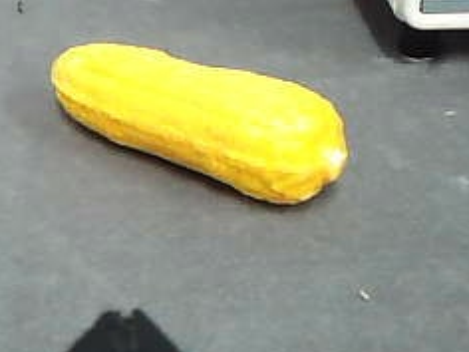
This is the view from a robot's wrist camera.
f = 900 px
Find the true width of the yellow vegetable near (263,136). In centimetres, please. Round it.
4
I'd like the distance from the camera to the yellow vegetable near (263,136). In centimetres, please. Round it.
33
